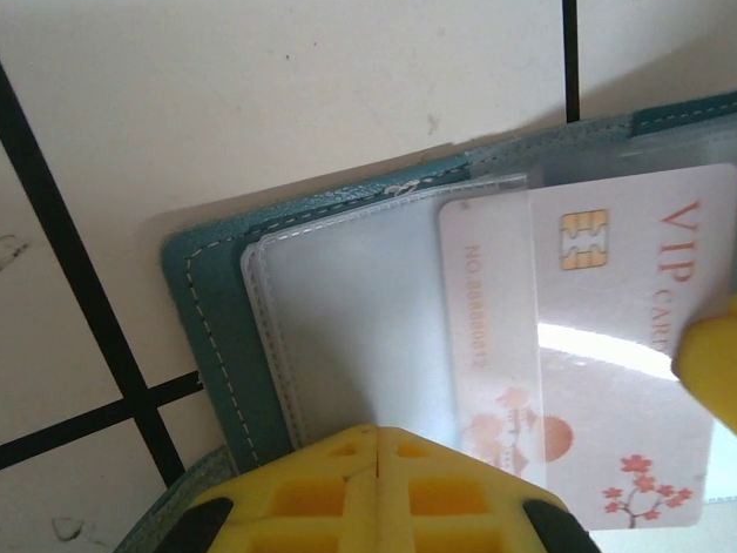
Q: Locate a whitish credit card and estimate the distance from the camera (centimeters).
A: (629, 349), 9.8cm
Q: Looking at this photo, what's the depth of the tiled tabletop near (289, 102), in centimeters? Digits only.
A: 7.5
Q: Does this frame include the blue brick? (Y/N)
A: N
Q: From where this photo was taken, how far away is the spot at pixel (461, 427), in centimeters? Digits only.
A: 10.3
